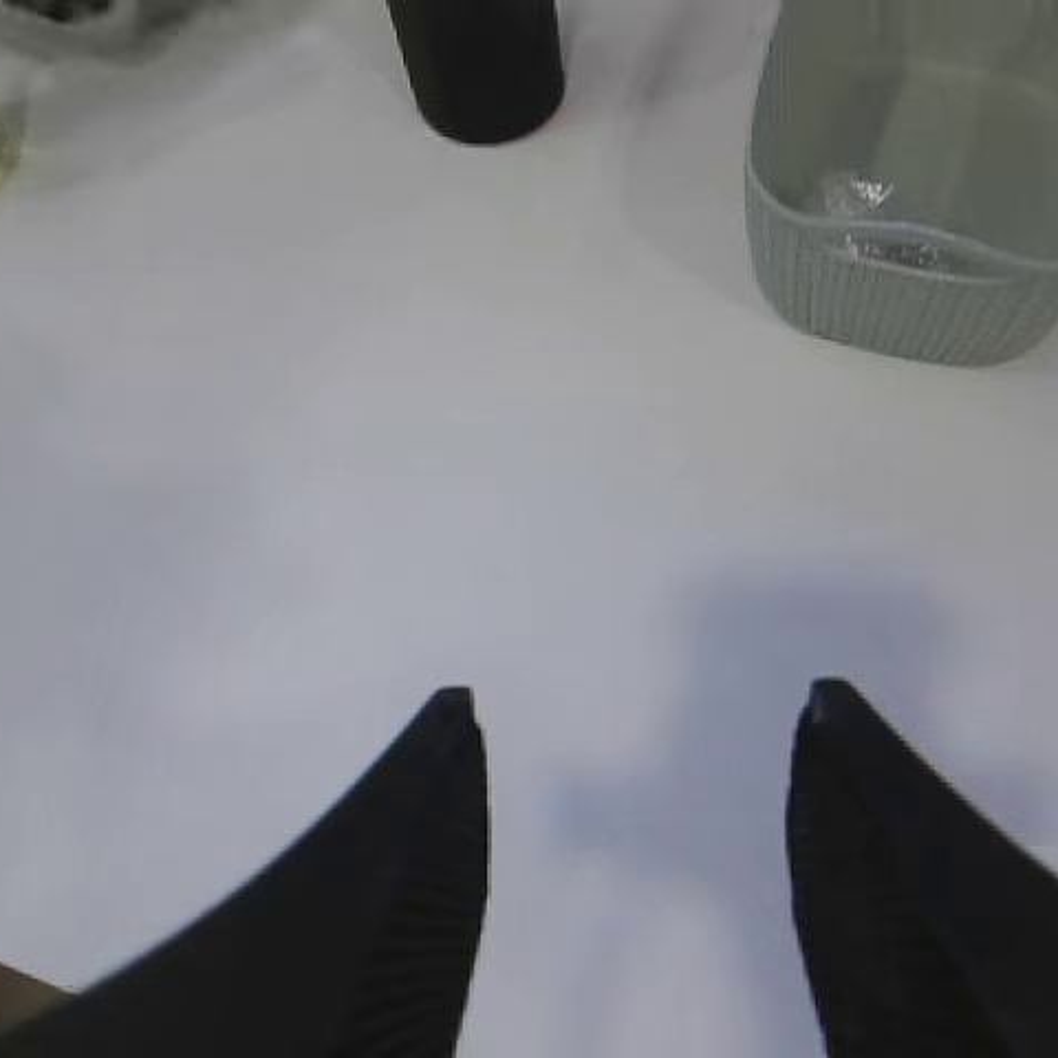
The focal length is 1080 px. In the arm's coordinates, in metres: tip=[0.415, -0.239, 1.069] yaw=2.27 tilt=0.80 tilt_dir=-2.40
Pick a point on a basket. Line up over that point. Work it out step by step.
Basket: pixel (968, 311)
Going straight down, the gripper lands at: (652, 850)
Error right in the picture ≈ 0.134 m
Error up in the picture ≈ 0.206 m
Picture right, in the arm's axes = (cos(yaw), sin(yaw)) = (cos(2.27), sin(2.27)) = (-0.644, 0.765)
Picture up, in the arm's axes = (-sin(yaw), cos(yaw)) = (-0.765, -0.644)
Move = error right · picture right + error up · picture up = 0.134 · (-0.644, 0.765) + 0.206 · (-0.765, -0.644) = (-0.244, -0.030) m
Target = tip + move = (0.415, -0.239) + (-0.244, -0.030) = (0.171, -0.269) m
Length of the move = √((-0.244)² + (-0.030)²) = 0.246 m
Already lined up (within 0.02 m)? 0.246 ≥ 0.02, so no
